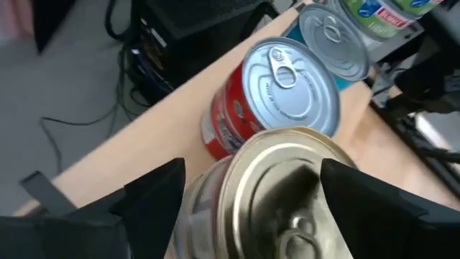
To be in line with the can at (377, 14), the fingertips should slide fourteen centimetres to the right.
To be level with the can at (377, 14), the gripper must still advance sixteen centimetres.
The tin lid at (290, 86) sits nine centimetres from the gripper's fingertips.
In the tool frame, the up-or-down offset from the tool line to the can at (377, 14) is nine centimetres up.
